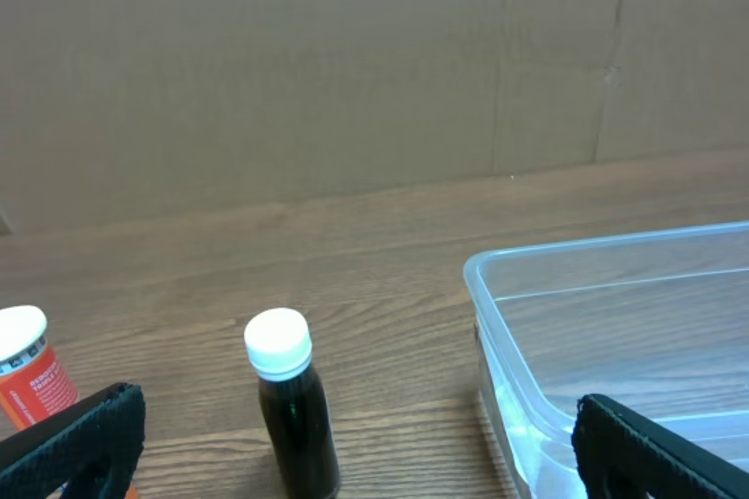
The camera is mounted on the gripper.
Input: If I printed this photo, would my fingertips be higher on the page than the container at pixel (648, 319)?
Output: No.
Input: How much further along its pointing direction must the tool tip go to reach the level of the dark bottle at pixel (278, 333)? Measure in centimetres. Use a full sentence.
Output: Measured along the approach axis, the fingertips are short of the dark bottle at pixel (278, 333) by 9.9 centimetres.
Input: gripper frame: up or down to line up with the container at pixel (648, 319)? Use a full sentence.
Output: For pointing at the container at pixel (648, 319), the required vertical shift in gripper coordinates is down.
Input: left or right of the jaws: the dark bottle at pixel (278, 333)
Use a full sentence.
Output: To reach the dark bottle at pixel (278, 333), the hand has to go left.
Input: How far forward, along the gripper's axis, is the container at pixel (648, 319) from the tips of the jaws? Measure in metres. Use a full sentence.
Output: The approach depth from the fingertips to the container at pixel (648, 319) is about 0.179 metres.
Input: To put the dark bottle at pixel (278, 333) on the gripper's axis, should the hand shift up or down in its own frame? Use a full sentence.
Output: In the gripper's frame, the vertical direction toward the dark bottle at pixel (278, 333) is down.
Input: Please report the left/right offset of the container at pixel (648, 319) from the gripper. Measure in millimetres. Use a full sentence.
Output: The arm's lateral step to align the jaws with the container at pixel (648, 319) is 195 millimetres to the right.
